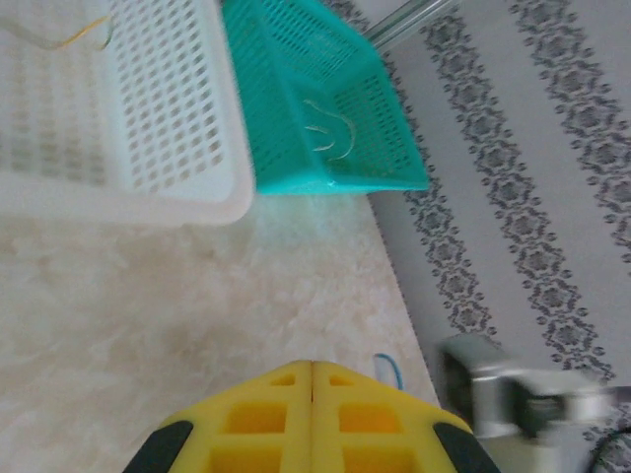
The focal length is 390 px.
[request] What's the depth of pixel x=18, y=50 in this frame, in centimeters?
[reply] 26.4 centimeters
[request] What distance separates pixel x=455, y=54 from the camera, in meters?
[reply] 0.662 meters
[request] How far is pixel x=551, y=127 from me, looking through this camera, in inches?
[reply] 23.1 inches
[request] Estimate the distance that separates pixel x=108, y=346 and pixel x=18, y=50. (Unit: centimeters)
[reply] 21.2 centimeters
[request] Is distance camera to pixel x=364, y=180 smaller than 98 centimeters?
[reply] yep
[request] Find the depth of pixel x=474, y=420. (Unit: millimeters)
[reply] 186 millimeters
